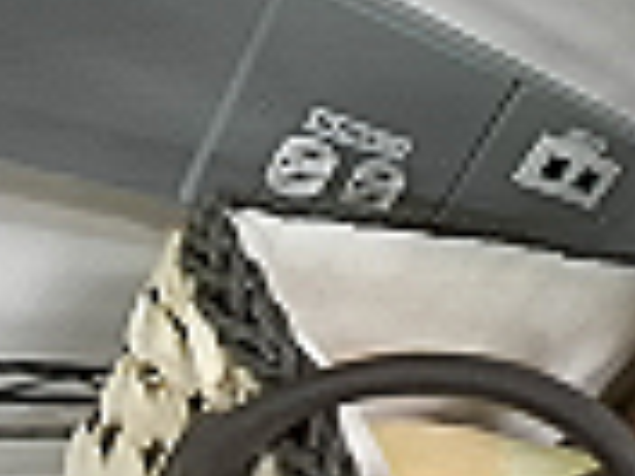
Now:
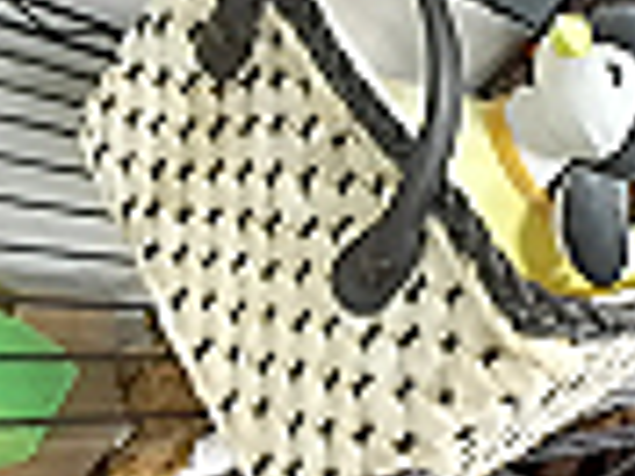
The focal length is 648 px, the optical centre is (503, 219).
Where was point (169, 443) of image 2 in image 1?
out of view
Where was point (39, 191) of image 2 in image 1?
out of view
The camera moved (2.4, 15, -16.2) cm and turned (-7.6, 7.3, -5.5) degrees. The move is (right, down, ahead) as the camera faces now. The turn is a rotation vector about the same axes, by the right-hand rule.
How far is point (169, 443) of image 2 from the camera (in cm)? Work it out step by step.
Match in image 1: out of view, so can't triangulate
Depth by eye ≈ 54.0 cm
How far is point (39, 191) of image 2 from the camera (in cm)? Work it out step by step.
Match in image 1: out of view, so can't triangulate
Depth by eye ≈ 56.1 cm
